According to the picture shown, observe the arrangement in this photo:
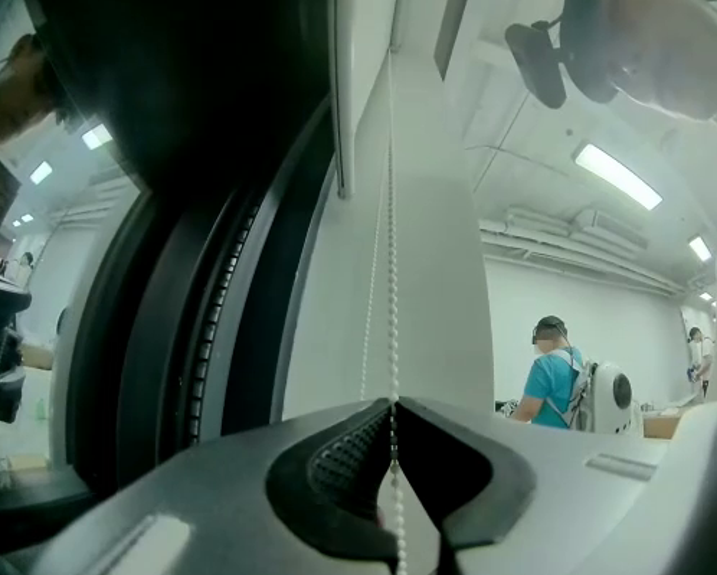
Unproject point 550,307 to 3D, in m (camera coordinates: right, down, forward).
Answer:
(2.110, 0.214, 1.838)

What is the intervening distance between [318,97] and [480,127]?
5.127 feet

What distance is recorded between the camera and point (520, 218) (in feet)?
5.552

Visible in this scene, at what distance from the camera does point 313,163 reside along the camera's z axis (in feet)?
0.949

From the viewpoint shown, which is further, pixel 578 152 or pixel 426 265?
pixel 578 152

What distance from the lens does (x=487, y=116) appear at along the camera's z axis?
3.686 ft

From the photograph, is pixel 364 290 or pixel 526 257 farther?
pixel 526 257

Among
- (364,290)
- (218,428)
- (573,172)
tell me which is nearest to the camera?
(218,428)

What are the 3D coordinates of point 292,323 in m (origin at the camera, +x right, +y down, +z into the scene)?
(-0.069, 0.037, 0.226)

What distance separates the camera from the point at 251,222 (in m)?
0.198

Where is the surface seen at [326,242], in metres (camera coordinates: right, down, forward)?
(-0.042, -0.058, 0.281)

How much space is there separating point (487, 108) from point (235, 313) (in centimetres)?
180.5

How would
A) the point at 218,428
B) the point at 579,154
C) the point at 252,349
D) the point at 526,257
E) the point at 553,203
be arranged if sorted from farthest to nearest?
the point at 526,257 → the point at 553,203 → the point at 579,154 → the point at 252,349 → the point at 218,428

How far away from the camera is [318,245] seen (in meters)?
0.280

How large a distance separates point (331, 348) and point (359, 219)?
17.4 centimetres

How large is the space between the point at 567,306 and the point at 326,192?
290.4 cm

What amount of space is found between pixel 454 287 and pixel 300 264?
18.2 cm

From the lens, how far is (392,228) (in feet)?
0.930

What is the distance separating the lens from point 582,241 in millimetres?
1611

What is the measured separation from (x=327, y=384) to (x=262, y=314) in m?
0.095

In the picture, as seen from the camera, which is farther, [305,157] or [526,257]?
[526,257]

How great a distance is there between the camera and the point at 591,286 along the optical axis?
1.867 m

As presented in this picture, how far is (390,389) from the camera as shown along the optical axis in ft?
0.686
